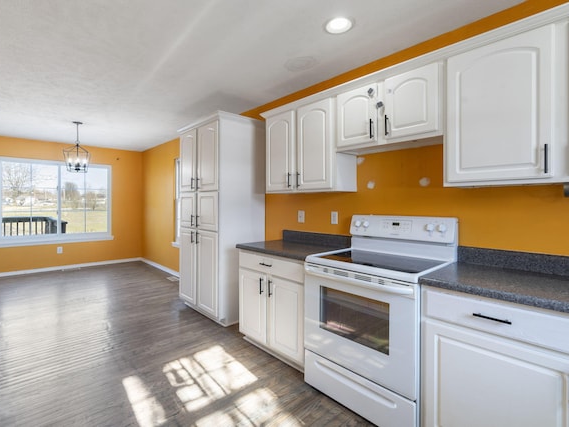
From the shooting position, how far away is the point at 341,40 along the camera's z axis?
7.36 ft

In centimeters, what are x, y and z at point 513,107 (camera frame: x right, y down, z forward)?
(118, -55, 161)

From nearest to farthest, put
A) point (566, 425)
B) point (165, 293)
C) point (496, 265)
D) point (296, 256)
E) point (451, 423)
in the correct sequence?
point (566, 425)
point (451, 423)
point (496, 265)
point (296, 256)
point (165, 293)

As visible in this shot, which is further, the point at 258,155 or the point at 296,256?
the point at 258,155

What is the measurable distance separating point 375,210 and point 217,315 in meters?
2.05

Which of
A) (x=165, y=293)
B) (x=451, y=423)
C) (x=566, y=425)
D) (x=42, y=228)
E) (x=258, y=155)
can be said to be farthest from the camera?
(x=42, y=228)

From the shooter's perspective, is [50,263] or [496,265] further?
[50,263]

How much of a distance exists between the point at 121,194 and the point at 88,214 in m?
0.76

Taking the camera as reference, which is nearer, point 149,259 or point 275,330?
point 275,330

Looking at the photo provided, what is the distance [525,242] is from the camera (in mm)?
1827

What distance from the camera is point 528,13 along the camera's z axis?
1856 millimetres

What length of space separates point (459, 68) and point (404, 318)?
147cm

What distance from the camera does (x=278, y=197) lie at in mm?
3445

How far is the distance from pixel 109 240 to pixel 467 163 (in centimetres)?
669

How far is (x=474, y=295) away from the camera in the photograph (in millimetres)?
1479

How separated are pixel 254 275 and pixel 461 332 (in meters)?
1.70

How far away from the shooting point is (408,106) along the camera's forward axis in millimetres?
2008

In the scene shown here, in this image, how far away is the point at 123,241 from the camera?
653 centimetres

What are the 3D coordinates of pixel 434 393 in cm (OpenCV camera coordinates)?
(79, 96, 163)

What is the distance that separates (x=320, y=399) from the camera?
211cm

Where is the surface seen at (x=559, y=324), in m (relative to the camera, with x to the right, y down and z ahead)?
(1.12, 0.45, 1.28)

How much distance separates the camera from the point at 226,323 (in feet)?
10.9

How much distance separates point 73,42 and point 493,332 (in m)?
3.22
